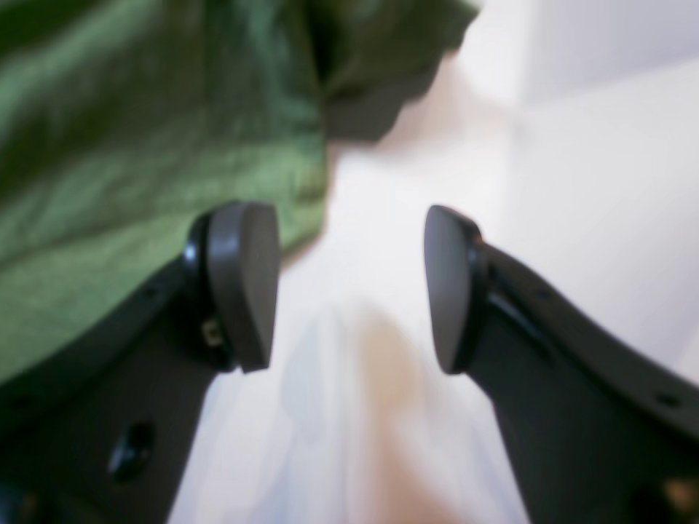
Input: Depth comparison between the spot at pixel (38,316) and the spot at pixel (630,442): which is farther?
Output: The spot at pixel (38,316) is farther.
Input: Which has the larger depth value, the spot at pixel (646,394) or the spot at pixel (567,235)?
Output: The spot at pixel (567,235) is the more distant one.
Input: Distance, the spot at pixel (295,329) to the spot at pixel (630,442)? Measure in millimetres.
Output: Roughly 127 mm.
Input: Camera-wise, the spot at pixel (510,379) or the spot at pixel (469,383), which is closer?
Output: The spot at pixel (510,379) is nearer.
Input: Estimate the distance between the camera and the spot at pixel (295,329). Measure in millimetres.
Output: I'd estimate 164 mm.
